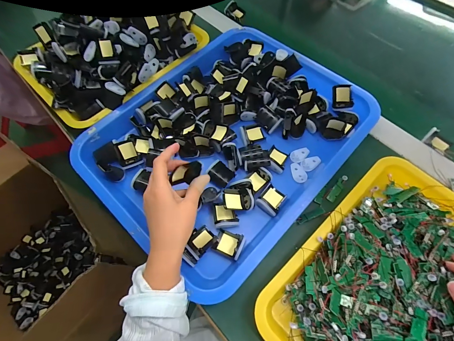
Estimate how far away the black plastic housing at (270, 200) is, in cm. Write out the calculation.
Opposite edges: (257, 197), (277, 213)
Physical size: about 3.9 cm
Apparent size = sqrt((277 - 257)^2 + (213 - 197)^2) = 26 px
Focal length: about 240 px
Depth = focal length * physical size / apparent size = 240 * 3.9 / 26 = 36.0 cm
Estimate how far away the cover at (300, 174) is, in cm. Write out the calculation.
Opposite edges: (291, 164), (304, 182)
Physical size: about 3.7 cm
Apparent size = sqrt((304 - 291)^2 + (182 - 164)^2) = 22 px
Depth = focal length * physical size / apparent size = 240 * 3.7 / 22 = 40.4 cm
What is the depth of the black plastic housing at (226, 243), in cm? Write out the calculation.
Opposite edges: (216, 238), (242, 249)
Physical size: about 3.9 cm
Apparent size = sqrt((242 - 216)^2 + (249 - 238)^2) = 28 px
Depth = focal length * physical size / apparent size = 240 * 3.9 / 28 = 33.4 cm
